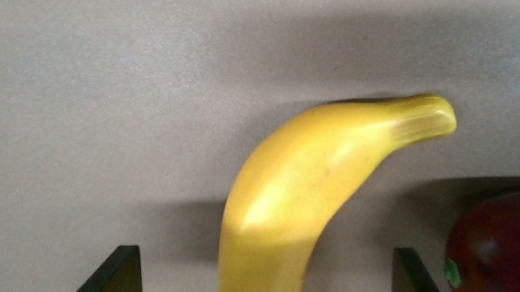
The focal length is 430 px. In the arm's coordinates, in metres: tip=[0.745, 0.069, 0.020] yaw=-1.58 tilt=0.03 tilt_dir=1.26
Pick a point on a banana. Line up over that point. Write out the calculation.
Banana: at (291, 216)
Going straight down, the gripper lands at: (266, 270)
Error right in the picture ≈ 0.011 m
Error up in the picture ≈ 0.025 m
Picture right, in the arm's axes = (cos(yaw), sin(yaw)) = (cos(-1.58), sin(-1.58)) = (-0.009, -1.000)
Picture up, in the arm's axes = (-sin(yaw), cos(yaw)) = (1.000, -0.009)
Move = error right × picture right + error up × picture up = 0.011 × (-0.009, -1.000) + 0.025 × (1.000, -0.009) = (0.025, -0.011) m
Goal = tip + move = (0.745, 0.069) + (0.025, -0.011) = (0.770, 0.058) m
Distance to move = √(0.025² + (-0.011)²) = 0.027 m
Lined up already (within 0.02 m)? 0.027 ≥ 0.02, so no
